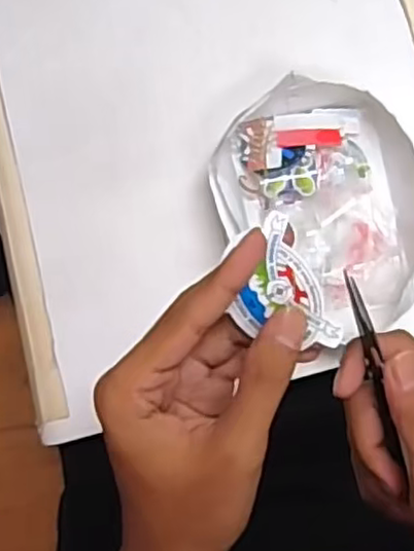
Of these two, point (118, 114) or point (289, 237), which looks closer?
point (289, 237)

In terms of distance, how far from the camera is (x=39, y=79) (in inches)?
23.48

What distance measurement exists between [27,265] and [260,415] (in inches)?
13.12

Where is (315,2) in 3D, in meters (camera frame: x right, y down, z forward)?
(0.094, -0.238, 0.583)

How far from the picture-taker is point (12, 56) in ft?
1.972

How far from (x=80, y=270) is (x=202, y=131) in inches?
6.00

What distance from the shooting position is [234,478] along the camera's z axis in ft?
0.957

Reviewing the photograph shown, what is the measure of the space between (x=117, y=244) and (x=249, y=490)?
31.1cm

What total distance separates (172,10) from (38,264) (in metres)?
0.246

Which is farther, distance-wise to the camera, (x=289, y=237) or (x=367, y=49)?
(x=367, y=49)

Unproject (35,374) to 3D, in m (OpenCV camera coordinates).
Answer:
(-0.133, 0.077, 0.563)

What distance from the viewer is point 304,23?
58.3 centimetres

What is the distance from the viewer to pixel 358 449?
34.8 cm

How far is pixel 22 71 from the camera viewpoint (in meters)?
0.597

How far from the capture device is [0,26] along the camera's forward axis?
0.605 metres

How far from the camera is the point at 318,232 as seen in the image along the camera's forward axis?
530 millimetres

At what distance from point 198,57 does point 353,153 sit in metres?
0.159

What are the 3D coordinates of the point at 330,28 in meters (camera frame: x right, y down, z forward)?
(0.106, -0.215, 0.580)

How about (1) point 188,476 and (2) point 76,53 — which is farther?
(2) point 76,53

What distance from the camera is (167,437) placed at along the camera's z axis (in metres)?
0.298

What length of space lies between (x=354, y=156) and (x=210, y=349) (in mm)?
283
